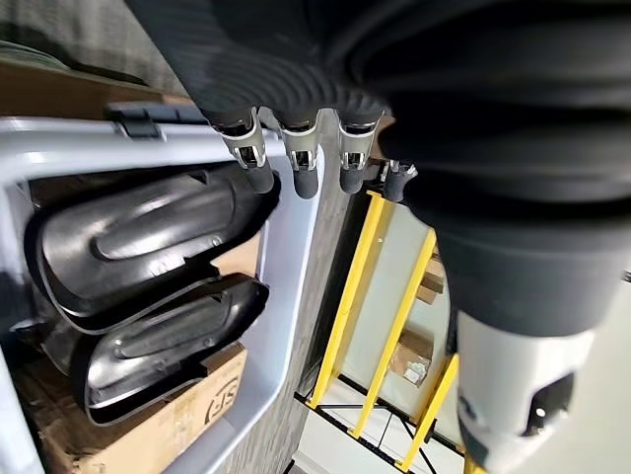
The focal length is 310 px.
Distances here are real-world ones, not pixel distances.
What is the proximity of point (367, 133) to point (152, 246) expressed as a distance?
0.857ft

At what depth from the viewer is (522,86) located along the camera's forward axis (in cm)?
4.4

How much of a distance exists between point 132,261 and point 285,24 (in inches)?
11.83

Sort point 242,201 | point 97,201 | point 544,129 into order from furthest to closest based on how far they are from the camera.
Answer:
point 242,201 → point 97,201 → point 544,129

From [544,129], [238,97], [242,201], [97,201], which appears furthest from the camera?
[242,201]

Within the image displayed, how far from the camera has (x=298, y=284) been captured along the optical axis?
0.526m

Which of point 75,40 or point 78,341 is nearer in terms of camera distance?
point 78,341

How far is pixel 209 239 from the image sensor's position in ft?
1.198

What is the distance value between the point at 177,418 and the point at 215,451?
4.58 inches

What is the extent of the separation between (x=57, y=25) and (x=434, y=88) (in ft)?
2.113

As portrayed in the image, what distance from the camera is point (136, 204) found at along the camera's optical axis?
0.282 metres

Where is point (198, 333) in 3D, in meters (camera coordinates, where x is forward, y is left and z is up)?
(0.411, 0.164, -0.104)

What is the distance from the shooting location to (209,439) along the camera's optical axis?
0.496 m

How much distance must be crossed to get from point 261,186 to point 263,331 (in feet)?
1.399

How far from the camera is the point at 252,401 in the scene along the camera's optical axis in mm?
558

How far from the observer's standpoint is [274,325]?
0.556 m

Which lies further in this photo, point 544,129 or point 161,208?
point 161,208

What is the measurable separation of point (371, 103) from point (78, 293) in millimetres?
296

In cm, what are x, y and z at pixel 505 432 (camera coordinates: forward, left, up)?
(6.5, -3.9, -3.7)

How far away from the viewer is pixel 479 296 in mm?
60

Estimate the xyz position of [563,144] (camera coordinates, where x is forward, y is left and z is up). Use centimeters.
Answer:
(4.4, -3.4, 1.6)

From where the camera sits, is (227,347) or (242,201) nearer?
(242,201)

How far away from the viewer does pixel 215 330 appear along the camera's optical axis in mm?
435
